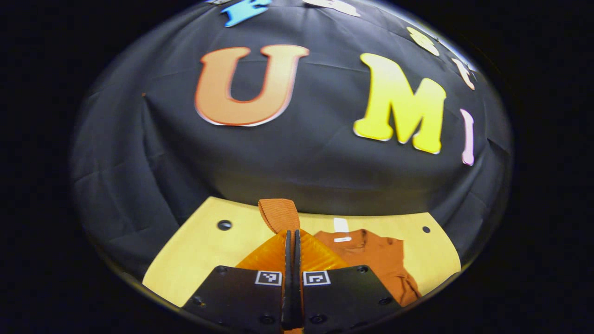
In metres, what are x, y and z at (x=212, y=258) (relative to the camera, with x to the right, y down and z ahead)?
(-0.217, 0.261, 0.277)

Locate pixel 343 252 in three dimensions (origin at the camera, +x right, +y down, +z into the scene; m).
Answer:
(0.140, 0.274, 0.356)

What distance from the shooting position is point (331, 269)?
66 mm

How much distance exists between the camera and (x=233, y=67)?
28.1 cm

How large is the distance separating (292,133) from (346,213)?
37.3 centimetres

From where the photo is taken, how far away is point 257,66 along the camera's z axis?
0.284 meters

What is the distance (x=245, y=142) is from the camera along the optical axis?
1.191 feet

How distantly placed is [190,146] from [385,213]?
2.478ft

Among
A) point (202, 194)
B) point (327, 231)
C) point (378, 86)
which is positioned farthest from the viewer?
point (202, 194)

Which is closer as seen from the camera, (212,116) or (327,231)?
(212,116)

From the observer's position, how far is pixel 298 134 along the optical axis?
348mm

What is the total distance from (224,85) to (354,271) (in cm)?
45.9

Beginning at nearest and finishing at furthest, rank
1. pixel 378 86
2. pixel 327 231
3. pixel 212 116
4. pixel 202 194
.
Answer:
pixel 378 86 → pixel 212 116 → pixel 327 231 → pixel 202 194

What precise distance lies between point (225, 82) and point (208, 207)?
482 millimetres

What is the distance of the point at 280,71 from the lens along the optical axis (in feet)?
0.949

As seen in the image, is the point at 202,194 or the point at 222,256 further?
the point at 202,194

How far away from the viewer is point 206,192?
52.1cm

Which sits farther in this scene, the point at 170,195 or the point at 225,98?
the point at 170,195

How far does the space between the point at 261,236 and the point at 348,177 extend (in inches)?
12.64

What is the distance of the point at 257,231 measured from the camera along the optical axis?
0.413 m

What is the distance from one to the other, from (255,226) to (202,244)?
0.621 feet

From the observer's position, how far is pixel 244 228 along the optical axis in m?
0.412

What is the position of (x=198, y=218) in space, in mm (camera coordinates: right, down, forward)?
(-333, 190, 407)
